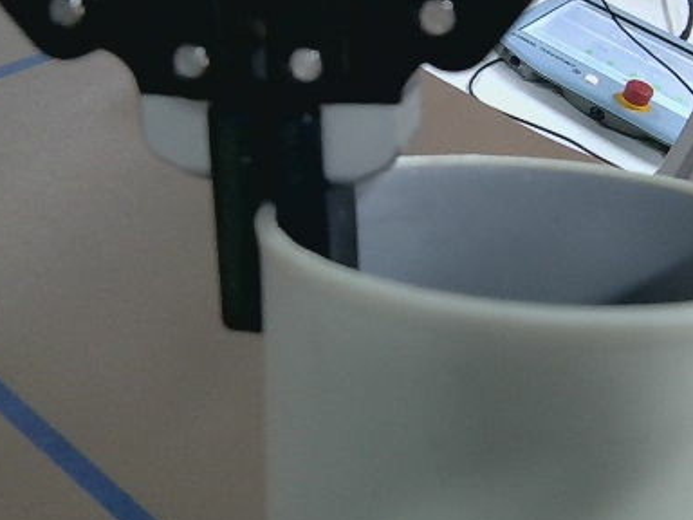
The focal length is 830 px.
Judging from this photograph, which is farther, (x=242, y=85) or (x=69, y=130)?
(x=69, y=130)

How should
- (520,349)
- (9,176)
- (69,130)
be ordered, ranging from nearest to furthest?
(520,349)
(9,176)
(69,130)

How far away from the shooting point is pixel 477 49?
121mm

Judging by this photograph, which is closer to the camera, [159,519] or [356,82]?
[356,82]

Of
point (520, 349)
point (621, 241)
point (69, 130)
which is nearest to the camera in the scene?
point (520, 349)

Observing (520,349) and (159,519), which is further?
(159,519)

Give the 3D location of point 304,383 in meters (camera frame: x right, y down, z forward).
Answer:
(-0.006, 0.019, 0.130)

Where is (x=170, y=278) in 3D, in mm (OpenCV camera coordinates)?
(-91, 9, 444)

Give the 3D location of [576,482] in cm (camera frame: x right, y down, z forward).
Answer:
(3.2, 3.1, 11.7)

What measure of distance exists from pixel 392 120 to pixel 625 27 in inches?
36.34

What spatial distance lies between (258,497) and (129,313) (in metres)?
0.117

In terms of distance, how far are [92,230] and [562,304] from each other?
0.321 m

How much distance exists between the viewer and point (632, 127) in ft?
2.668

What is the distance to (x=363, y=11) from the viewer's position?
0.123 meters

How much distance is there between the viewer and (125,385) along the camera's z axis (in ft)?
1.291

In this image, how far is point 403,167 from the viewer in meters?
0.188

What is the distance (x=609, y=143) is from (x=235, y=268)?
73.9 cm

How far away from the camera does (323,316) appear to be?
0.399 ft

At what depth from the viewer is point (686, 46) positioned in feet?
3.134

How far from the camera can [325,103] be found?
0.427ft

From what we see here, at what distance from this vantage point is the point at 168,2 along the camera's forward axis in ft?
0.413

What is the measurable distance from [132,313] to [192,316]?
2.9cm

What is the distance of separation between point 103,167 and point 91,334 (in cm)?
12.6
